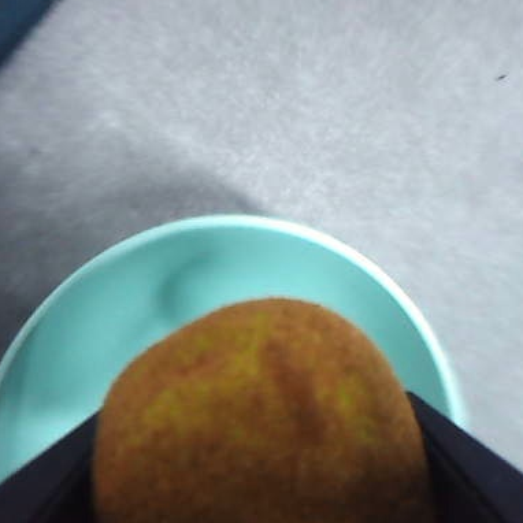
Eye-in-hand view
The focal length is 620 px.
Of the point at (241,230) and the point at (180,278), the point at (180,278) is lower.
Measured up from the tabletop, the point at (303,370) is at 12.4cm.
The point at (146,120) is 0.0cm above the tabletop.
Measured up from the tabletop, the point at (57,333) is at 3.7cm.
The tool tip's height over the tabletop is 8.8cm.
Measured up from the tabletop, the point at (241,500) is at 12.9cm.
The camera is 21.1cm above the tabletop.
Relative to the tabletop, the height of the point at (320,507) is 13.0cm.
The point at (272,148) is 0.0cm above the tabletop.
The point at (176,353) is 11.5cm above the tabletop.
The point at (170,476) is 12.6cm above the tabletop.
